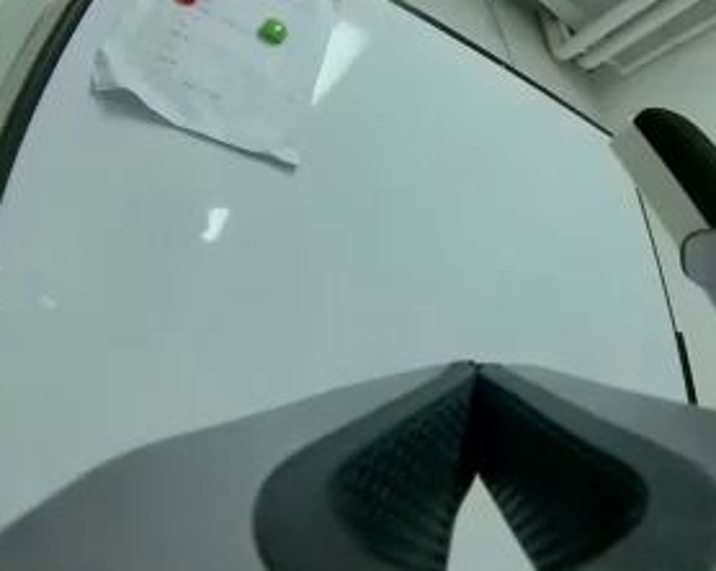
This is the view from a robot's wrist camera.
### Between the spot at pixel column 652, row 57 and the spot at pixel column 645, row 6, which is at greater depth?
The spot at pixel column 652, row 57.

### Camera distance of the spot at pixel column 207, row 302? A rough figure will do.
Roughly 324 mm.

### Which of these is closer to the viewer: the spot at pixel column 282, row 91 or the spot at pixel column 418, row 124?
The spot at pixel column 282, row 91.

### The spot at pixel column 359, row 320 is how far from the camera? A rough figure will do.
Roughly 386 mm.

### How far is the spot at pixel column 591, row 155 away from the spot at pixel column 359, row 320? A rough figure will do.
Roughly 711 mm.

